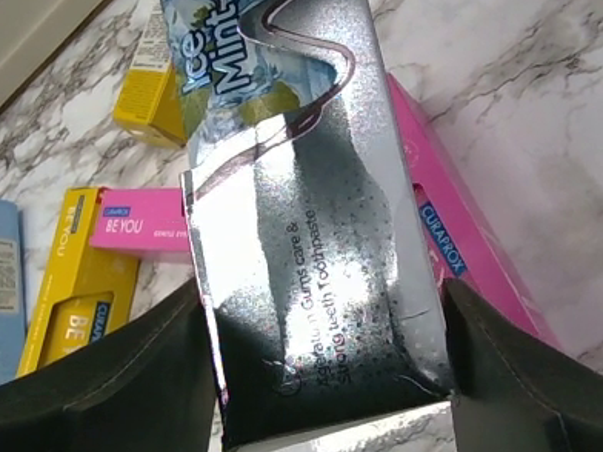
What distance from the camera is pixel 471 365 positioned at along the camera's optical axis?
0.288ft

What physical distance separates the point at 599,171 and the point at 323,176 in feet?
0.504

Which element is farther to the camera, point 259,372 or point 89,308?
point 89,308

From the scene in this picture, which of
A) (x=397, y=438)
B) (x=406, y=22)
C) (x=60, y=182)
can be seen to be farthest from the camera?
(x=60, y=182)

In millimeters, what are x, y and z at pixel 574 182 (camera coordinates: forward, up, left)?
(227, 17, -107)

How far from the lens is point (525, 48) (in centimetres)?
25.4

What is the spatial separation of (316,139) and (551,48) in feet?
0.579

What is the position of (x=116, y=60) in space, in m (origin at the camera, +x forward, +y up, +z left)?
(0.445, 0.119, 0.132)

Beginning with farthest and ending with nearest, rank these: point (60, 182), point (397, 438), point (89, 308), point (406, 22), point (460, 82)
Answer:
point (60, 182), point (89, 308), point (406, 22), point (460, 82), point (397, 438)

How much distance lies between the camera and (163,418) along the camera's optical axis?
0.256 ft

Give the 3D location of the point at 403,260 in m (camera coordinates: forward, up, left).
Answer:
(0.110, -0.006, -0.019)

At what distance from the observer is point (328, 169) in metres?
0.116

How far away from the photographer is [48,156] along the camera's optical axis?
46.2cm

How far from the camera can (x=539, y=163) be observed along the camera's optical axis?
0.779 ft

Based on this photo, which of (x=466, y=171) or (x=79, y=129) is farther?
(x=79, y=129)

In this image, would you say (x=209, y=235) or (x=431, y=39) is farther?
(x=431, y=39)

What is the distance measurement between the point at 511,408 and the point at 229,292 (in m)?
0.061

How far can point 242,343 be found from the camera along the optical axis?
0.372 feet

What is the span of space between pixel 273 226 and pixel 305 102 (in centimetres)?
2.6

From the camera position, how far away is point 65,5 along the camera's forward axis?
1.512 ft

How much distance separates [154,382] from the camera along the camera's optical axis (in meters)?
0.089

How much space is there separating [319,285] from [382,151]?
2.8 cm

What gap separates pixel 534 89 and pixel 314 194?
0.170m
